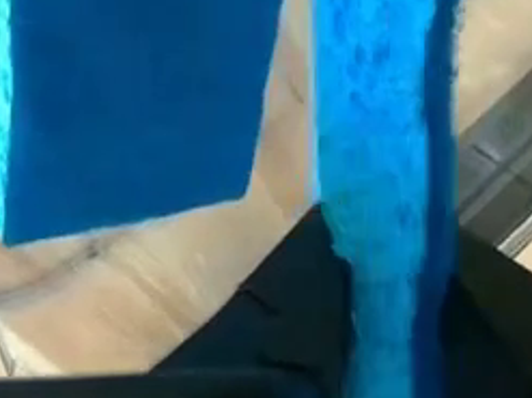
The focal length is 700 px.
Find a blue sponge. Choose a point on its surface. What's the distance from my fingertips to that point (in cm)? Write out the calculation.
Where the fingertips would meet: at (391, 238), depth ~ 11.0 cm
Blue sponge: at (384, 91), depth ~ 7.8 cm
Ahead = object depth - fingertip depth = 7.8 - 11.0 = -3.2 cm
Right of the fingertips ~ -0.4 cm
Down from the fingertips ~ -2.2 cm
Total distance = sqrt(ahead**2 + right**2 + down**2) = sqrt((-3.2)**2 + (-0.4)**2 + (-2.2)**2) = 3.9 cm
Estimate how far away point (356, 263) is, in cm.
8.4
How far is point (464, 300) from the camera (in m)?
0.079
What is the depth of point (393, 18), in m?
0.076
